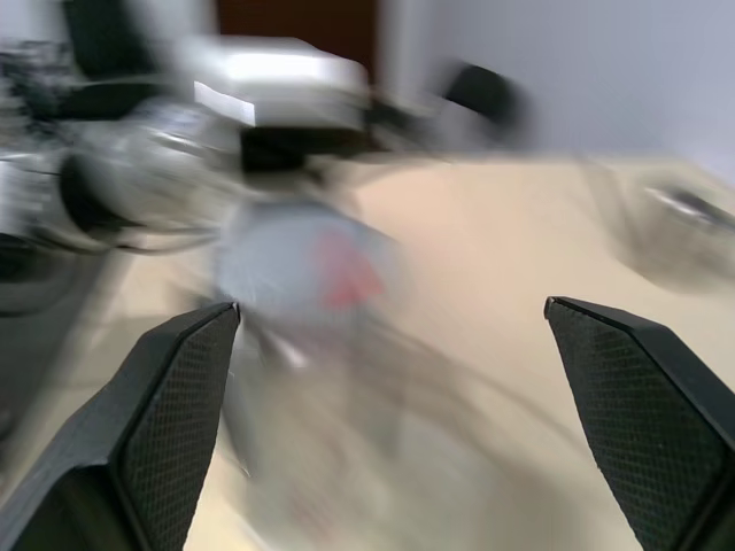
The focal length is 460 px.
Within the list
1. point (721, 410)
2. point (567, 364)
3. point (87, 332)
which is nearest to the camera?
point (721, 410)

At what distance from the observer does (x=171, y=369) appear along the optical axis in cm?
6.7

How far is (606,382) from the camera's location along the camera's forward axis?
7.9cm

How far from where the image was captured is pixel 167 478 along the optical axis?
0.214ft

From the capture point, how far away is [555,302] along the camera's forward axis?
0.334ft

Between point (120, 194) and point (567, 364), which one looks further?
point (120, 194)

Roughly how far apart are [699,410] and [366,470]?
27.4 centimetres

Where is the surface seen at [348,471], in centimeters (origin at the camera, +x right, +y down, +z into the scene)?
(-0.7, 13.3, 30.4)

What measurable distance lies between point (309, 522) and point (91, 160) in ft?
0.84

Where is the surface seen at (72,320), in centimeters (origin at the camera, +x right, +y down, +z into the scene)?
(-25.7, 4.2, 40.2)

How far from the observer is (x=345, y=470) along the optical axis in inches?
11.99

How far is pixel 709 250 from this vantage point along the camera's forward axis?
46.4cm

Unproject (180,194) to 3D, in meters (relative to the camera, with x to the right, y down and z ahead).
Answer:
(-0.104, -0.047, 0.262)

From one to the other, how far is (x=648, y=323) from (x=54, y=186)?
1.026ft

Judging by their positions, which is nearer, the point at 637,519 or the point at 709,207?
the point at 637,519

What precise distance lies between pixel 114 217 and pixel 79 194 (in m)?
0.02

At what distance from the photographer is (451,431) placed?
32.8cm

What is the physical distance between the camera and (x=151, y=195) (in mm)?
264

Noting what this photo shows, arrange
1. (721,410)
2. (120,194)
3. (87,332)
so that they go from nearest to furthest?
1. (721,410)
2. (120,194)
3. (87,332)

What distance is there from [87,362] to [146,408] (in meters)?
0.37

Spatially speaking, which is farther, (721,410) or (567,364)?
(567,364)

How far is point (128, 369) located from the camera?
0.07 m

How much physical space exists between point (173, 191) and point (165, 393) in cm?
22.0
